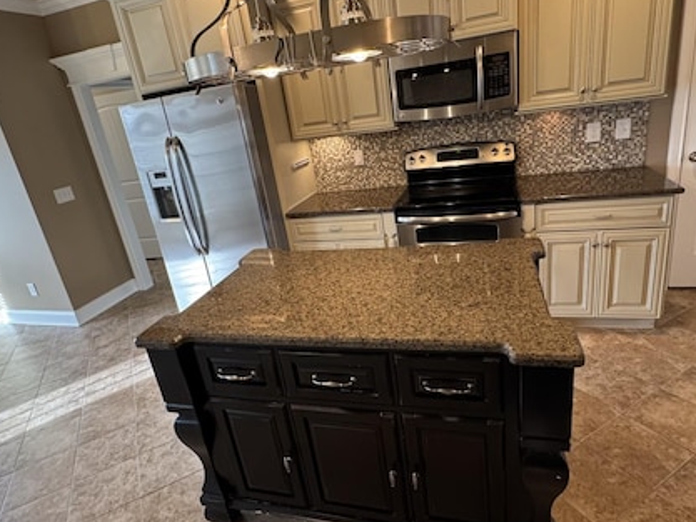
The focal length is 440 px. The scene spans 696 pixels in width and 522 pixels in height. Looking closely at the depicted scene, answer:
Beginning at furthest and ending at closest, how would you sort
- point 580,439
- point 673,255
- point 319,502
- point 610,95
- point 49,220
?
1. point 49,220
2. point 673,255
3. point 610,95
4. point 580,439
5. point 319,502

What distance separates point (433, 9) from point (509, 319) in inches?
79.7

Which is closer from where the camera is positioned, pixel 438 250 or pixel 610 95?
pixel 438 250

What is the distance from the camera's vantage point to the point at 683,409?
2.10 meters

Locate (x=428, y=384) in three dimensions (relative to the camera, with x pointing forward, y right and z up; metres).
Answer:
(1.28, 0.23, -0.36)

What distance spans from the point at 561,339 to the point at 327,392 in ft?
2.32

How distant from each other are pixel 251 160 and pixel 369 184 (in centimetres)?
101

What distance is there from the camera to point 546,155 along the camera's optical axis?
300 centimetres

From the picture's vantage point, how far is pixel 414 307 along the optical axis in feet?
4.48

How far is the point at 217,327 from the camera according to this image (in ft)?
4.69

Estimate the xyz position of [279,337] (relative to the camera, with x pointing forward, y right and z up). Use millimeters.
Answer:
(1328, -206, -229)

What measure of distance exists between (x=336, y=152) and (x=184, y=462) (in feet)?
7.57

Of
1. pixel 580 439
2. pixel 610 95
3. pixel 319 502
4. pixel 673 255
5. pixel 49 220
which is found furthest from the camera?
pixel 49 220

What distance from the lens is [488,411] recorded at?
1.26 metres

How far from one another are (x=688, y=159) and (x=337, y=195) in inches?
92.8

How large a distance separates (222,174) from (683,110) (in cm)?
298

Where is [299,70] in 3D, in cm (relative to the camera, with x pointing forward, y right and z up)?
(122, -14, 53)

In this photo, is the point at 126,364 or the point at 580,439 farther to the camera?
the point at 126,364

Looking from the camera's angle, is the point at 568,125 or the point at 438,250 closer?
the point at 438,250

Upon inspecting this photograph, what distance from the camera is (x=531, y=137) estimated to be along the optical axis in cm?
298

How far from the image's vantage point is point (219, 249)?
3114 mm

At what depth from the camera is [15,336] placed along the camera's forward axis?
3.94m

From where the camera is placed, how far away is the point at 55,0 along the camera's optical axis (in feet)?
11.5
